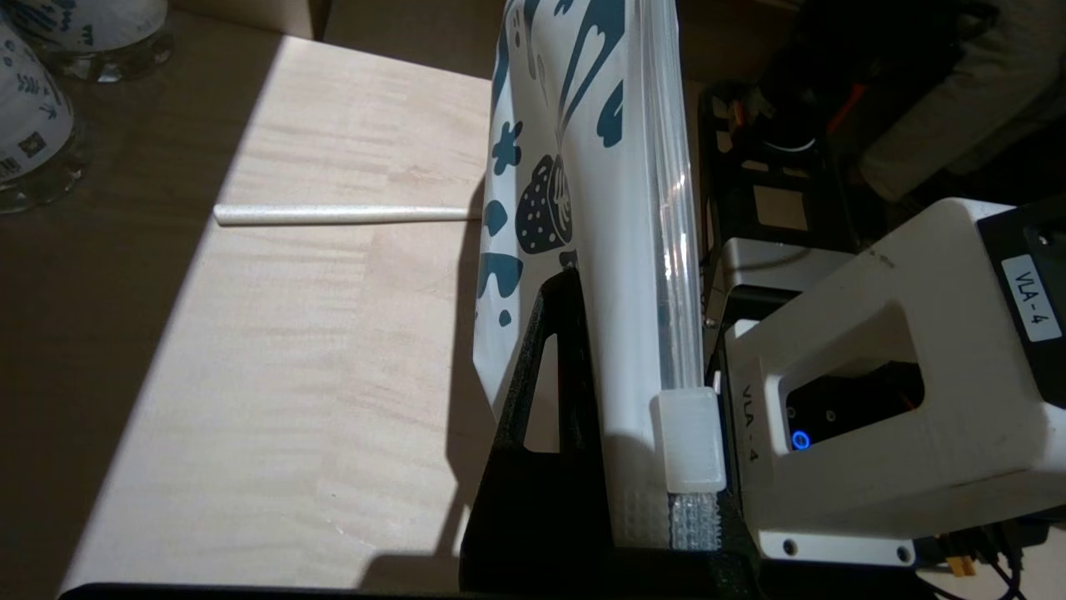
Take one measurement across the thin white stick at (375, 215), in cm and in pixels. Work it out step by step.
Real span ≈ 12.6 cm
Opposite edges: (214, 215), (470, 215)
Apparent span = 470 - 214 = 256 px
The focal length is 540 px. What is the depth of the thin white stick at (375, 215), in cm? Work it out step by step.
Depth = focal length * real span / apparent span = 540 * 12.6 / 256 = 26.6 cm
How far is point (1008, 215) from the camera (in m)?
0.25
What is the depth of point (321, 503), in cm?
22.6
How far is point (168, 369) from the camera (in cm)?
23.5
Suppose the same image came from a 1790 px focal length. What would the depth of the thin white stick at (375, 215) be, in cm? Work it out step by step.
Depth = focal length * real span / apparent span = 1790 * 12.6 / 256 = 88.1 cm
